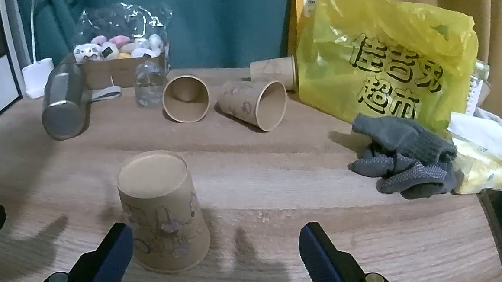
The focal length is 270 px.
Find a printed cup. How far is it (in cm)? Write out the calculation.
Pixel: (185, 96)
Edge pixels: (162, 99), (209, 99)
Span in pixels = 209 - 162 = 47 px
Real span ≈ 7.3 cm
Distance from the camera = focal length · real span / span in pixels = 270 · 7.3 / 47 = 41.9 cm
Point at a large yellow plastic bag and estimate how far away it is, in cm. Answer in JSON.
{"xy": [372, 55], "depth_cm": 35.2}
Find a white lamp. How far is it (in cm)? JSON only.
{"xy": [36, 74], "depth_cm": 54.5}
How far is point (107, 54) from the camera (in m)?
0.507
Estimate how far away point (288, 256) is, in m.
0.213
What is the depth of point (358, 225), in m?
0.231
